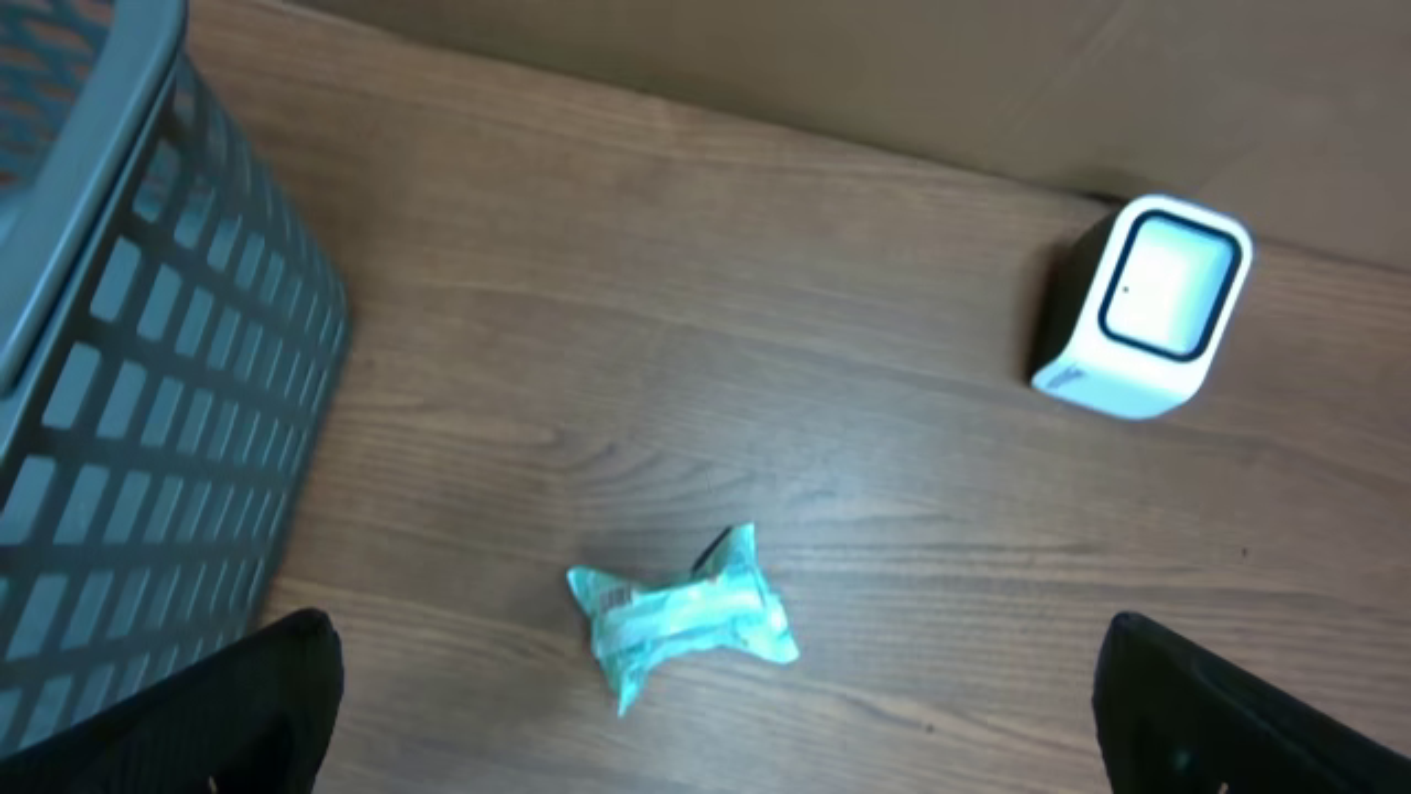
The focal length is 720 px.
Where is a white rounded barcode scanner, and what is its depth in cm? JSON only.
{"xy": [1149, 279], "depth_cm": 43.8}
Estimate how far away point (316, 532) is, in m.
0.440
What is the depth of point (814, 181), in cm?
51.9
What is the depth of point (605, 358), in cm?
47.9
